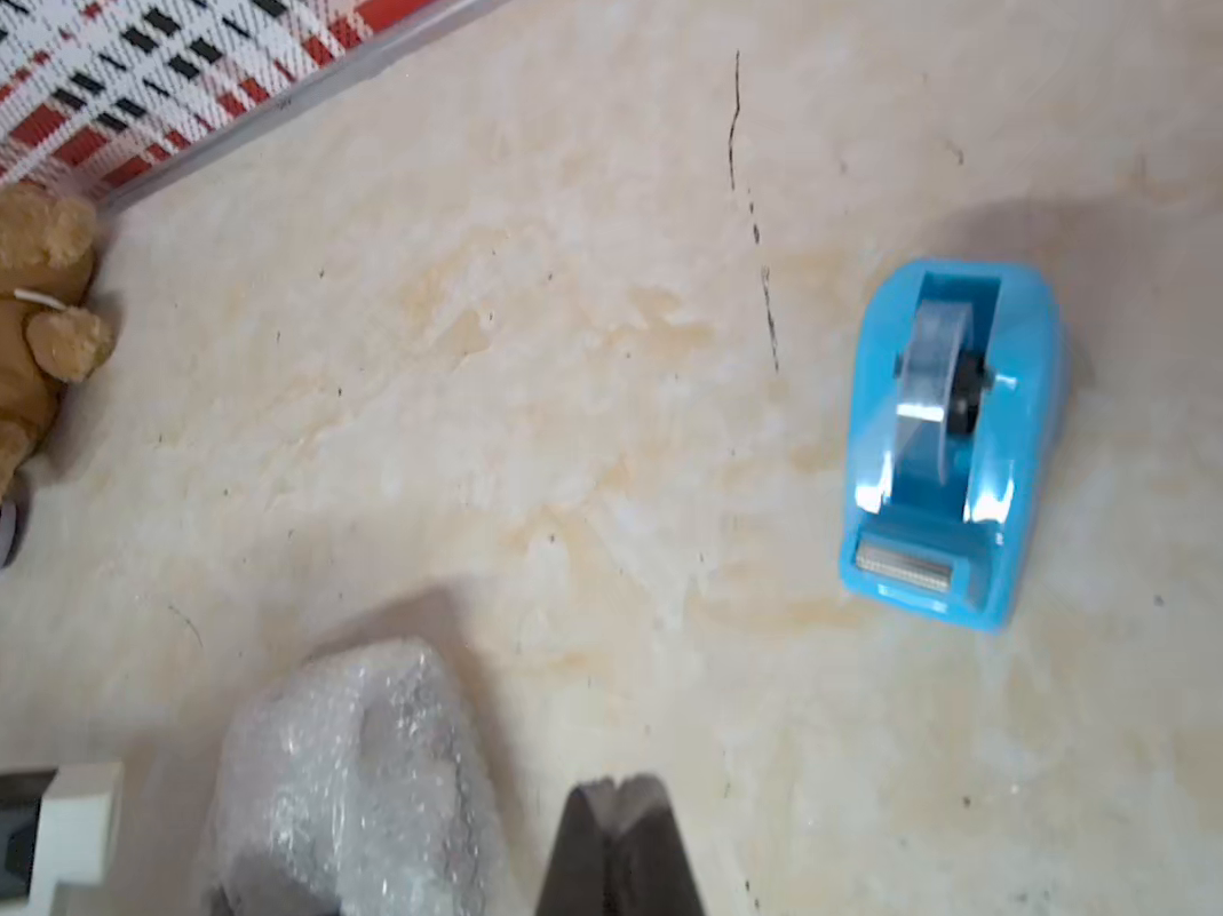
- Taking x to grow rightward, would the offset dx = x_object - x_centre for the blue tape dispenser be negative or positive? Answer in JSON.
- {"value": "positive"}
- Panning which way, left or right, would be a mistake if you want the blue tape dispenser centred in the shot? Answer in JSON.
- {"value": "left"}
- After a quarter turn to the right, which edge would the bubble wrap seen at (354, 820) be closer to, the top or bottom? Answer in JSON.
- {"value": "top"}
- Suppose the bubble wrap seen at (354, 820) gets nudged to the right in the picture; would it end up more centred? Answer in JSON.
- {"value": "yes"}
